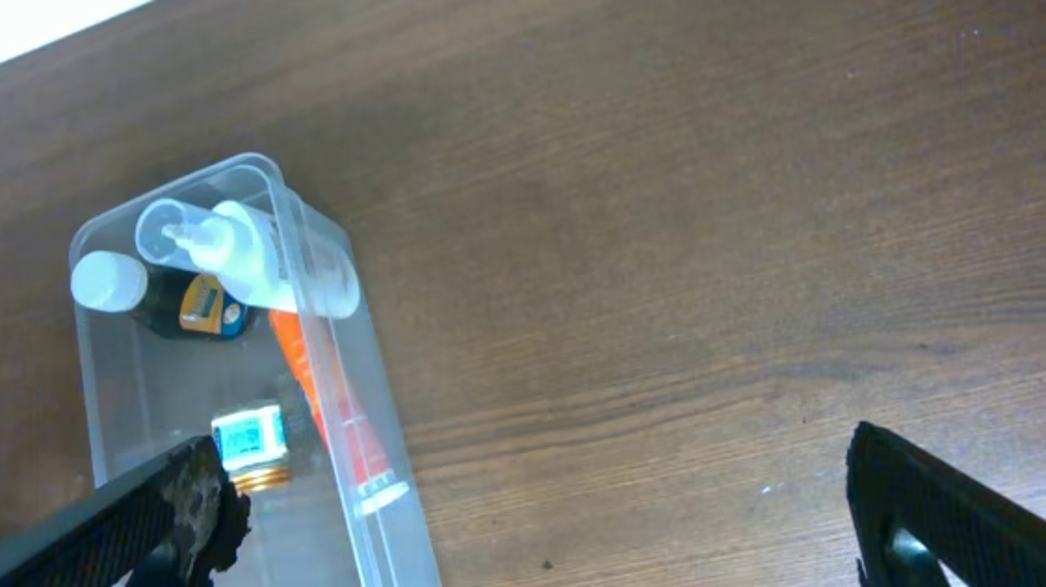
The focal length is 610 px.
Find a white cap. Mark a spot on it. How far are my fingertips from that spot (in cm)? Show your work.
Where the fingertips would meet: at (509, 472), depth ≈ 9.5 cm
White cap: at (110, 277), depth ≈ 30.7 cm
Forward = object depth - fingertip depth = 30.7 - 9.5 = 21.2 cm
Right of the fingertips ≈ -20.5 cm
Down from the fingertips ≈ -2.1 cm
Total distance = √(forward² + right² + down²) = √(21.2² + (-20.5)² + (-2.1)²) = 29.6 cm
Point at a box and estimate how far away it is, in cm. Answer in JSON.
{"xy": [164, 383], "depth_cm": 38.7}
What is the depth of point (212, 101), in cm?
46.2
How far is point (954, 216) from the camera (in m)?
0.333
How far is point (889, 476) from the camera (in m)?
0.081
